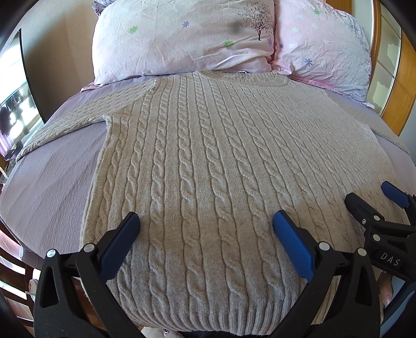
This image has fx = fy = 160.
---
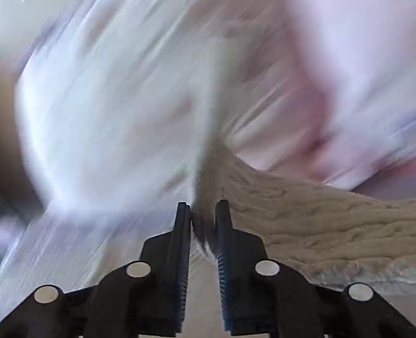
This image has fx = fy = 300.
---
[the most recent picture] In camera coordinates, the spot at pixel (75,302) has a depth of 7 centimetres.
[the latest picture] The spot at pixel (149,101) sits 33 centimetres from the camera.
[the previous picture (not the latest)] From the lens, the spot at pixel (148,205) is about 12 centimetres away.
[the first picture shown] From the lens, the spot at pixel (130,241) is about 9 centimetres away.
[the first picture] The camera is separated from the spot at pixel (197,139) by 16 centimetres.
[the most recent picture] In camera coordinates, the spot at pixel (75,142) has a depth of 41 centimetres.
